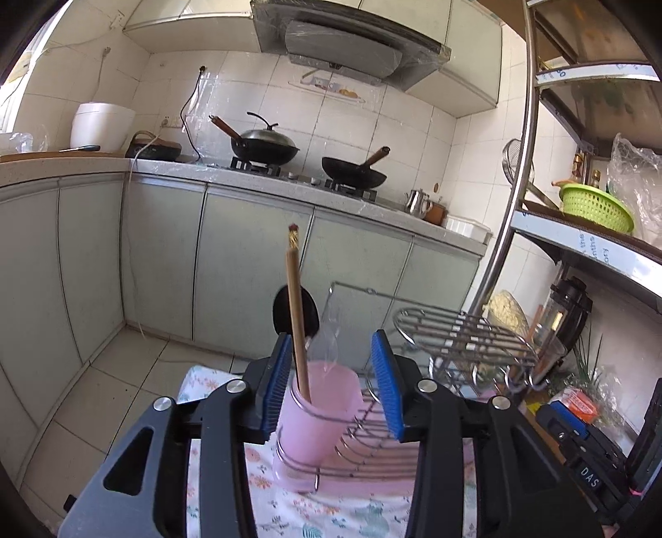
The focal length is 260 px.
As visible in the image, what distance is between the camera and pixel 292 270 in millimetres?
148

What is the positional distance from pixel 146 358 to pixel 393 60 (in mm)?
1776

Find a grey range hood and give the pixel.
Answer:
(346, 42)

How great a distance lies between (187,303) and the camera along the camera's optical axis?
2.956 feet

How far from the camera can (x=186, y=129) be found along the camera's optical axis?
1116 mm

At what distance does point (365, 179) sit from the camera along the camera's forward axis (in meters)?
1.041

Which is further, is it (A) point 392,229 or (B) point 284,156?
(B) point 284,156

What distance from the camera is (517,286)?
0.789 meters

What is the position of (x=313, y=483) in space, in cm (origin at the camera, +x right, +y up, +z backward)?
(-1.9, -22.7, -20.5)

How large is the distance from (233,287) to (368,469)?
0.810m

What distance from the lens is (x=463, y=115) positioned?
121.7 cm

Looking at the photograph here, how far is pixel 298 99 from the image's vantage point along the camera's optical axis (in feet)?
3.831

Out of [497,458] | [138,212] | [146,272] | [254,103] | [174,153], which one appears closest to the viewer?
[497,458]

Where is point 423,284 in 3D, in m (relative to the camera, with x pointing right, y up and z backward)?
(0.380, -0.045, -1.013)

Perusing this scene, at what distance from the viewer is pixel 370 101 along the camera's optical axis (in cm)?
121.8

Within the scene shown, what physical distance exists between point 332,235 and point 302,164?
25.26 inches

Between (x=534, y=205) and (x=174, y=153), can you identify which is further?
(x=174, y=153)

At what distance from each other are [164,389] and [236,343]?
1.223 feet
